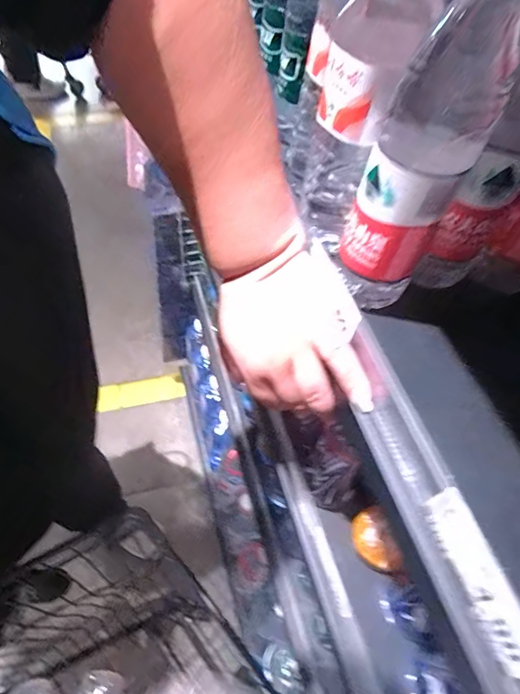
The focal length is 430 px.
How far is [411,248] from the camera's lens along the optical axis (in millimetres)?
318

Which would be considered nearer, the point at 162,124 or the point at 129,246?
the point at 162,124

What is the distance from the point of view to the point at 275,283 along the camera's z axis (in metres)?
0.348

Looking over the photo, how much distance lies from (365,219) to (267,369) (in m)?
0.131

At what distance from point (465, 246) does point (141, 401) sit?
4.408 feet

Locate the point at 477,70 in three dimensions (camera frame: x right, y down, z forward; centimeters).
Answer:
(12.5, -16.0, 26.7)

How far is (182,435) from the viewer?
1.413 meters

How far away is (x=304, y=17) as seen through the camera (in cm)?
39.9

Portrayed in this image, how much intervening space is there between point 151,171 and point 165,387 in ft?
2.736

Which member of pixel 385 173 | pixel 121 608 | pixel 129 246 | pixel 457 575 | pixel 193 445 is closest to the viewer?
pixel 457 575

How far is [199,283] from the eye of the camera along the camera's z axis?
1.115 meters

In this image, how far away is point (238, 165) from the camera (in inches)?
12.27

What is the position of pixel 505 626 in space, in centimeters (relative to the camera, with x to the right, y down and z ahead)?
(12.4, 14.2, 22.0)

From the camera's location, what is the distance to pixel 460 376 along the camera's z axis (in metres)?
0.334

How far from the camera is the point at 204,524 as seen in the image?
49.70 inches

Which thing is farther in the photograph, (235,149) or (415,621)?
(415,621)

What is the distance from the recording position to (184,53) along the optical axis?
0.268 metres

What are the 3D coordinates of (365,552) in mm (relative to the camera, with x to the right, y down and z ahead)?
(119, 234, 485)

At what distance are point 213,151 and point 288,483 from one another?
400 mm

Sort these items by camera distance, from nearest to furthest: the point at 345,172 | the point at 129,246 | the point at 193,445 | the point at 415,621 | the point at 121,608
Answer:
the point at 345,172, the point at 415,621, the point at 121,608, the point at 193,445, the point at 129,246

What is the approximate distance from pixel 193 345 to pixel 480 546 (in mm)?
1055

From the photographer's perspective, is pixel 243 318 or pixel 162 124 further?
pixel 243 318

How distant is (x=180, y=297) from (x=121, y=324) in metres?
0.722
